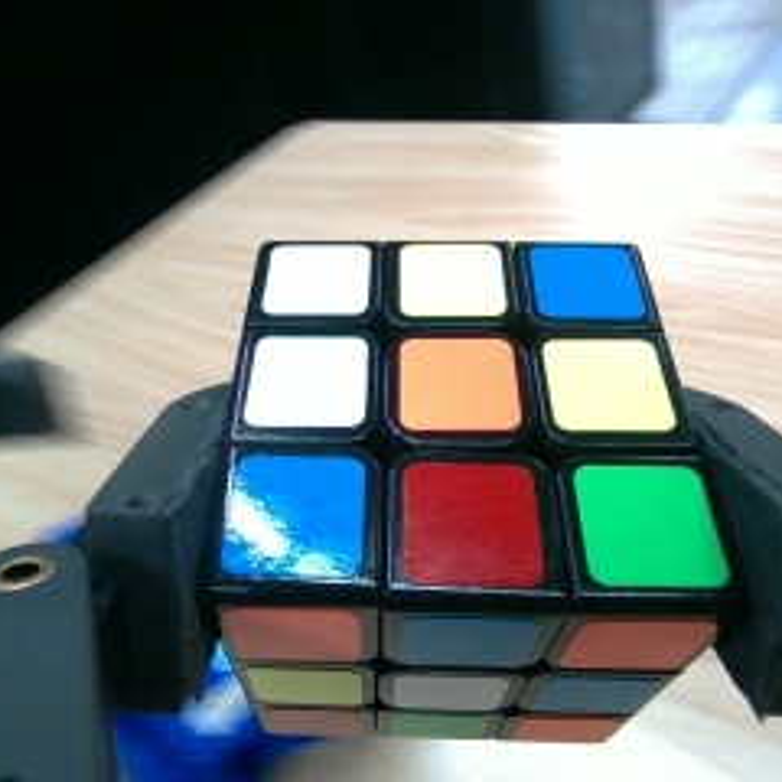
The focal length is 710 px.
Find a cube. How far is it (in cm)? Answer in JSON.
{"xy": [467, 474], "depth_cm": 8.3}
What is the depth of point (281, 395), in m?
0.09
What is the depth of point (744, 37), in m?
2.13
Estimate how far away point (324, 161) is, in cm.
56.4
